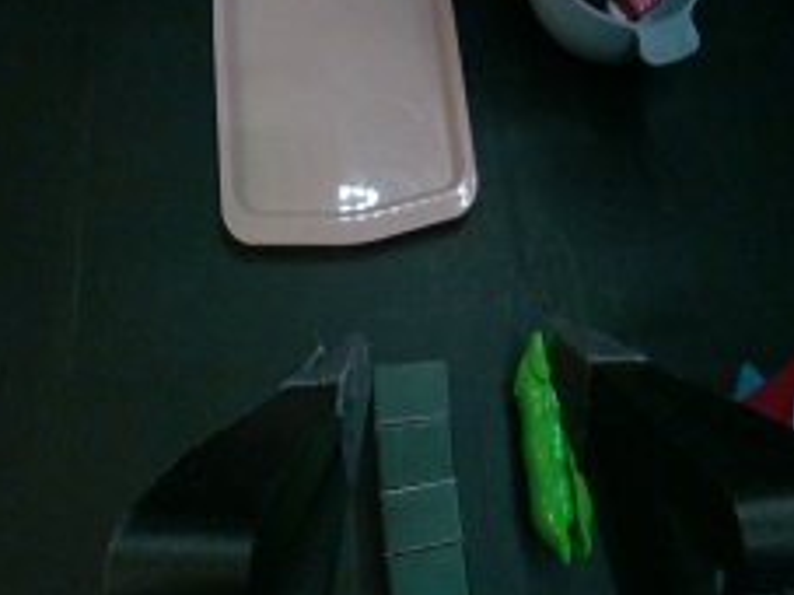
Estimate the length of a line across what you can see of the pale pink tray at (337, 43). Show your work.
Real span ≈ 13.7 cm
Opposite edges: (215, 54), (456, 39)
Span in the image = √((456 − 215)² + (54 − 39)²) = 241 px
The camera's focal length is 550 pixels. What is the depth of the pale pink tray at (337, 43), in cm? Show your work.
Depth = focal length × real span / span in the image = 550 × 13.7 / 241 = 31.3 cm
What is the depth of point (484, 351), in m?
0.284
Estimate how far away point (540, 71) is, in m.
0.341
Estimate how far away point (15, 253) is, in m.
0.264
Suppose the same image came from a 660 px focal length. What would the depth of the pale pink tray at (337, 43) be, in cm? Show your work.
Depth = focal length × real span / span in the image = 660 × 13.7 / 241 = 37.5 cm
